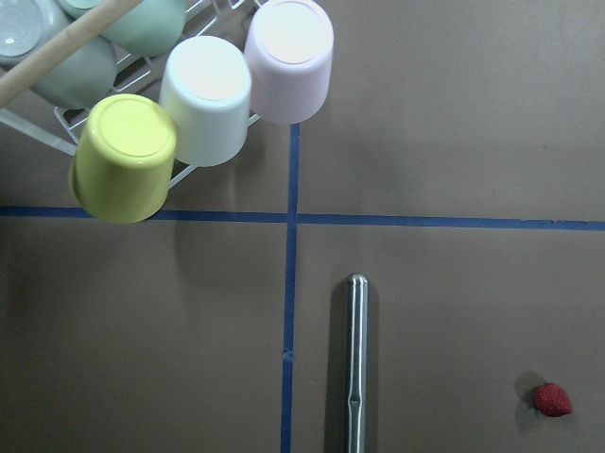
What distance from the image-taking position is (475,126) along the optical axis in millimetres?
426

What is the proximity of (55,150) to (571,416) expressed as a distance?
545 millimetres

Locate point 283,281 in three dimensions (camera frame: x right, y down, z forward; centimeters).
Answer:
(-1.8, 4.9, 41.0)

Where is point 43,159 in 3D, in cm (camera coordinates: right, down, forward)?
(-24.5, -6.6, 41.3)

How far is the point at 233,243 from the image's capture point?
412 millimetres

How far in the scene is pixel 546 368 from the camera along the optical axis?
0.411m

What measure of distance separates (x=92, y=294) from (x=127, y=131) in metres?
0.199

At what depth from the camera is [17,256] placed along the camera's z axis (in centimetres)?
40.5

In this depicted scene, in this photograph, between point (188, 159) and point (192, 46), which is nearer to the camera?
point (192, 46)

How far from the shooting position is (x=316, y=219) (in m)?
0.416

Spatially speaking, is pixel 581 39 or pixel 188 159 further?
pixel 581 39

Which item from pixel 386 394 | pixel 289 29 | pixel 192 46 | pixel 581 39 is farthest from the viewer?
pixel 581 39

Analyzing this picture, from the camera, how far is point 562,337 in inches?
16.28

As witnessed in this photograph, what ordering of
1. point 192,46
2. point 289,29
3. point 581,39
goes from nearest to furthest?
point 192,46
point 289,29
point 581,39

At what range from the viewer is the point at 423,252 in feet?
1.366

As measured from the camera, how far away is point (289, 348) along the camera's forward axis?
40.5 centimetres

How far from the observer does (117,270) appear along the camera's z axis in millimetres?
407

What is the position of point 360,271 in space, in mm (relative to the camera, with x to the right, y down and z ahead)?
(54, 40, 413)

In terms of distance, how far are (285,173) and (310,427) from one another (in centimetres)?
23.6

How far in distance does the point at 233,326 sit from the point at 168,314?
0.200 feet

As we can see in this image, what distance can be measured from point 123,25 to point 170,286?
0.732 ft

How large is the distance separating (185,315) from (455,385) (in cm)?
25.8

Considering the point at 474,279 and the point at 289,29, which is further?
the point at 474,279
